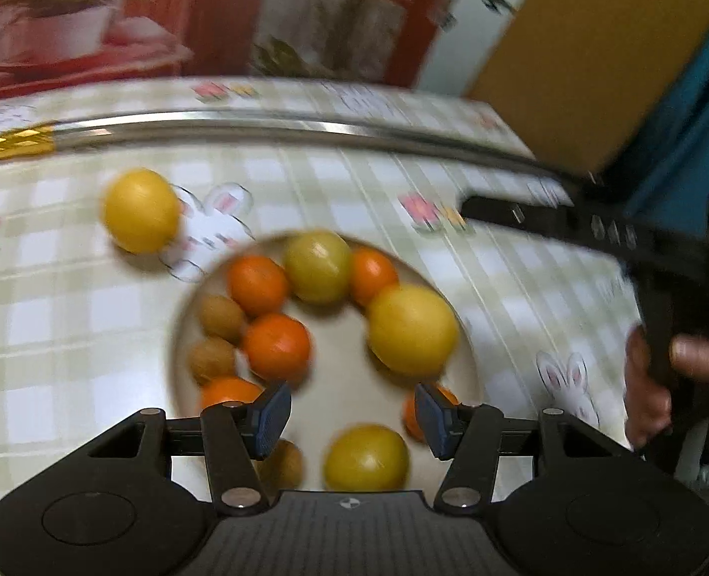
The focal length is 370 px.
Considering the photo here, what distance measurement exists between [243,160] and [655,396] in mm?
347

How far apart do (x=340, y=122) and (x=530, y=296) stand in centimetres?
25.6

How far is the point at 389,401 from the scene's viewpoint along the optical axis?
0.739ft

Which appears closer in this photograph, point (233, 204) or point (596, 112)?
point (233, 204)

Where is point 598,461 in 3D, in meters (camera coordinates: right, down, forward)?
(0.053, 0.037, 0.063)

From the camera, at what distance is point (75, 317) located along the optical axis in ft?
0.603

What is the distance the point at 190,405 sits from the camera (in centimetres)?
17.6

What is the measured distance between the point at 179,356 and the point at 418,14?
0.747 m

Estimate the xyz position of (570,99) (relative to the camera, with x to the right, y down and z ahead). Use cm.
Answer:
(39.5, -34.7, 54.0)

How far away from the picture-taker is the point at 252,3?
46.1cm

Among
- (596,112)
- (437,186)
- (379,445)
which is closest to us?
(379,445)

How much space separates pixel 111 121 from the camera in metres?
0.252

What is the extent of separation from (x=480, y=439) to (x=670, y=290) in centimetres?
12.4

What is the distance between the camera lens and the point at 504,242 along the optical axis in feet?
1.231

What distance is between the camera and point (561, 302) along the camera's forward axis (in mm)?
360

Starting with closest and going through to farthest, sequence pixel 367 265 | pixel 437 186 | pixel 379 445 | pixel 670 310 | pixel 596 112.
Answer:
pixel 670 310
pixel 379 445
pixel 367 265
pixel 437 186
pixel 596 112

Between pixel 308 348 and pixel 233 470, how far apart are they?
0.430ft

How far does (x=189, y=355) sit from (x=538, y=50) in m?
0.712

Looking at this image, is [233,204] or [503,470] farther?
[233,204]

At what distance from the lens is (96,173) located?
0.807 feet

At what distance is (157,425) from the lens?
81mm

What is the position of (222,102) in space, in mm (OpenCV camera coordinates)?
(-141, -200, 351)

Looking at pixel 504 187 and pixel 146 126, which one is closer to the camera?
pixel 146 126
